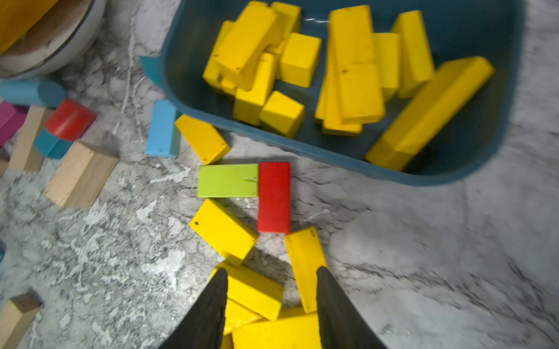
the blue bin @ <470, 27> sideways distance from gripper (m; count right as positive): +0.15
end-effector offset to the yellow block @ <461, 76> (m; count right and up and forward as positive): (+0.13, +0.08, +0.08)
end effector to the yellow bar @ <220, 228> axial (m): 0.08
